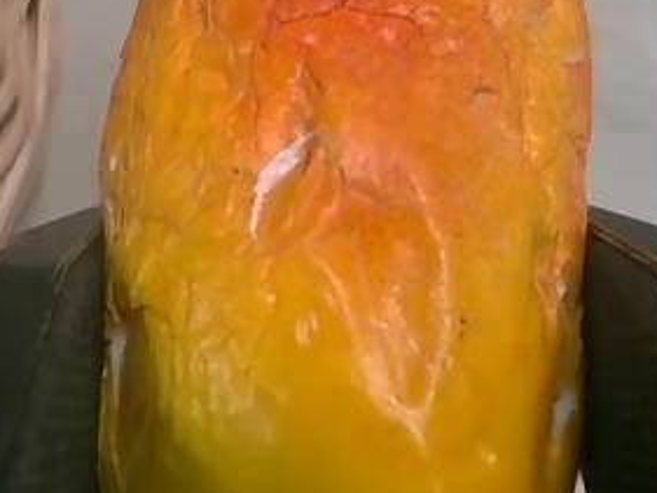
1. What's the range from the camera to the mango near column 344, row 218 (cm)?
7.1 centimetres.
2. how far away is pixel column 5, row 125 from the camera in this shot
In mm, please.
145 millimetres.
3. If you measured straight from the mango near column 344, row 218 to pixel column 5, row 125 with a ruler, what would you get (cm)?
9.3 centimetres.
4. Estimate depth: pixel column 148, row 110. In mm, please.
78 millimetres.
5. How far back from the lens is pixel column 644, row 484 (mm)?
74 millimetres.
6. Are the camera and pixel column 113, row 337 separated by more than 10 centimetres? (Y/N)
N.
